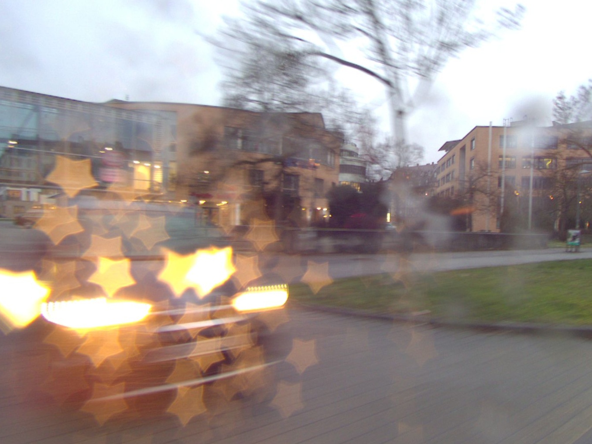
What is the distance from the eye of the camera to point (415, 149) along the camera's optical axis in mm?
26729

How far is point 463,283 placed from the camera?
29.2ft

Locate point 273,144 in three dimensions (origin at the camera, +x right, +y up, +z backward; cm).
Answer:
(-100, 359, -2099)

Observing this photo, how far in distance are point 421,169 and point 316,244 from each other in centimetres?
1284

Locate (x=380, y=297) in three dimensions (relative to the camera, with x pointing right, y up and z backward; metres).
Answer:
(1.38, -1.18, -6.93)

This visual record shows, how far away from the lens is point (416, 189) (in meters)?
24.4

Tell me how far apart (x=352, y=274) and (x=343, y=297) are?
9.68 ft

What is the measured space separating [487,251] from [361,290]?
1426 centimetres

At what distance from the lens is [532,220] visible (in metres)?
35.2

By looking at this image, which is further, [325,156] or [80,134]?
[325,156]

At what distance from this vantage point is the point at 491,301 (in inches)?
273

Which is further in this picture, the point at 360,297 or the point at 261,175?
the point at 261,175

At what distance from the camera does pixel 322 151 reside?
775 inches

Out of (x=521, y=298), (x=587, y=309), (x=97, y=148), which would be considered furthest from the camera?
(x=97, y=148)

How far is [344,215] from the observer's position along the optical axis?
2592 centimetres

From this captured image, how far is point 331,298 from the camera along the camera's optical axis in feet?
22.9

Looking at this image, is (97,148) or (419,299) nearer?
(419,299)

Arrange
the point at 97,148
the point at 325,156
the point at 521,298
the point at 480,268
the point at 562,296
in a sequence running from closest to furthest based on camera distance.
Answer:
the point at 521,298 < the point at 562,296 < the point at 480,268 < the point at 97,148 < the point at 325,156

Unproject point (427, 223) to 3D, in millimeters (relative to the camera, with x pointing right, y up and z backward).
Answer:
(9137, -61, -29281)

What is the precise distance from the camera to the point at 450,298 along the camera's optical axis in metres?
6.99

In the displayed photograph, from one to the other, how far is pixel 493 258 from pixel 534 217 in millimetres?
26396

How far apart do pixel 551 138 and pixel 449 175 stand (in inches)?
600

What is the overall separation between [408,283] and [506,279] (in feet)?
10.9
